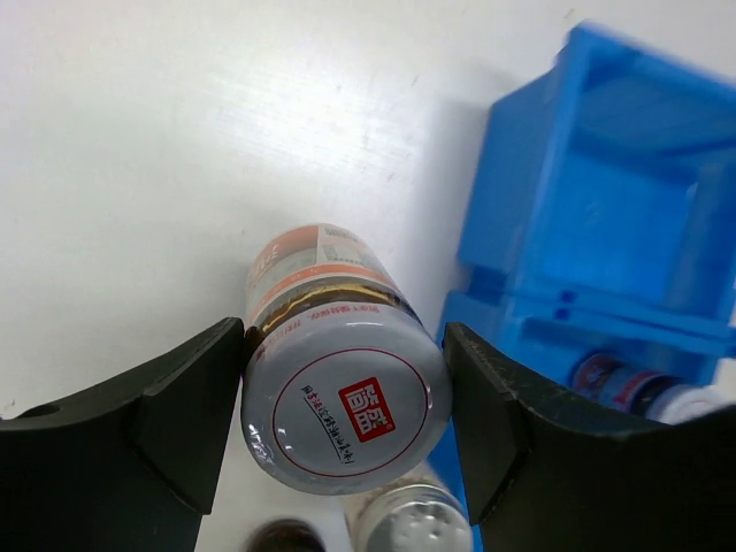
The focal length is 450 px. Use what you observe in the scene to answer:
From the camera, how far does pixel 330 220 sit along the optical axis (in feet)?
1.088

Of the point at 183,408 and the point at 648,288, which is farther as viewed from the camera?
the point at 648,288

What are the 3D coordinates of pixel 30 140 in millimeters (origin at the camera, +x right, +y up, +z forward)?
(-210, 89, 285)

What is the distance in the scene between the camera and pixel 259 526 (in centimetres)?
35.4

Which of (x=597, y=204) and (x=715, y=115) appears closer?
(x=715, y=115)

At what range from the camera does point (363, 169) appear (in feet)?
1.087

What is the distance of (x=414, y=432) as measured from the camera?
0.129m

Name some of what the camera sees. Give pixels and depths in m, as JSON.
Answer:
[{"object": "red-marked silver cap", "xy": [345, 414], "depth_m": 0.122}]

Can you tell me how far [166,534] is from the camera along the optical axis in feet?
0.295

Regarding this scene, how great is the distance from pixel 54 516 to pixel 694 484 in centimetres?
7.6

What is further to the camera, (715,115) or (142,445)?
(715,115)

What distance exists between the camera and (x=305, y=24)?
1.012 feet

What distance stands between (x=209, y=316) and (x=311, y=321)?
228mm

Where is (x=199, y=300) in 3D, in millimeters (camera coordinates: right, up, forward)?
(-114, -14, 321)

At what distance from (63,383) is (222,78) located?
236 millimetres

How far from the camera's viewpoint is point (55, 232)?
0.295 meters

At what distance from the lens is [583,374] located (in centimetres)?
37.6

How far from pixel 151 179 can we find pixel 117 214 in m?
0.032
